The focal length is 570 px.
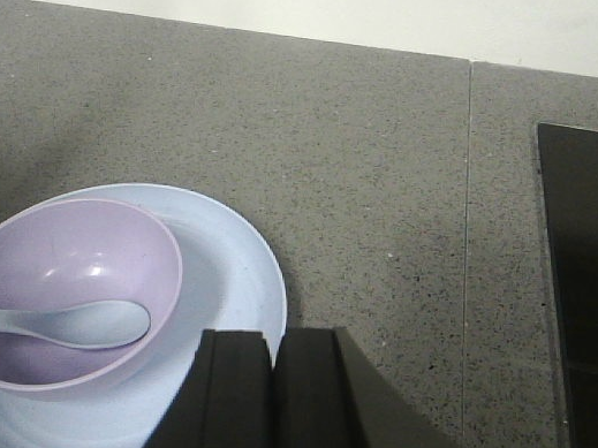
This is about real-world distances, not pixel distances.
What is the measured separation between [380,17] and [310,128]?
6.65 inches

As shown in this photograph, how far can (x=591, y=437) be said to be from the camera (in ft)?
1.107

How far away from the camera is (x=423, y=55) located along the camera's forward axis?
62.7cm

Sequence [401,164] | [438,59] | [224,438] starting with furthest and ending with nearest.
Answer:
[438,59] → [401,164] → [224,438]

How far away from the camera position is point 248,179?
481mm

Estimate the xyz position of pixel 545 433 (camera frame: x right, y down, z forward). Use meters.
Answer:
(0.142, 0.122, 0.342)

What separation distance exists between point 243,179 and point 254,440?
0.409m

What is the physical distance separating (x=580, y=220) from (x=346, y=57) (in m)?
0.293

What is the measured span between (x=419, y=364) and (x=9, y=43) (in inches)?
21.62

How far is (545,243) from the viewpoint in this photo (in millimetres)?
446

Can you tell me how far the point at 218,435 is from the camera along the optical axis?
80 millimetres

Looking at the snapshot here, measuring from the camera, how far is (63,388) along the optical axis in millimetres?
281

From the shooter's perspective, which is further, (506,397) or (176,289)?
(506,397)

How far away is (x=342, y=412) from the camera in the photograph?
0.090 meters

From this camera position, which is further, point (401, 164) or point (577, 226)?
point (401, 164)

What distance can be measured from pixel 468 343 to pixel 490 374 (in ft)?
0.077

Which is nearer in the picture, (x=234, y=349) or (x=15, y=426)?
(x=234, y=349)

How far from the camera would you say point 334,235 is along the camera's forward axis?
0.440 meters

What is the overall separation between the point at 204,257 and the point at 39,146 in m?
0.210

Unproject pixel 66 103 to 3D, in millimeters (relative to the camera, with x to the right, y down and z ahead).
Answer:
(-226, -118, 547)

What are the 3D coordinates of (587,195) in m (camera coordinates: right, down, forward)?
(0.233, -0.023, 0.478)

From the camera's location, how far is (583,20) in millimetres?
570

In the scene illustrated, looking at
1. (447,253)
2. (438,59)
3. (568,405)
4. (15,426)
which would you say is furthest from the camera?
(438,59)
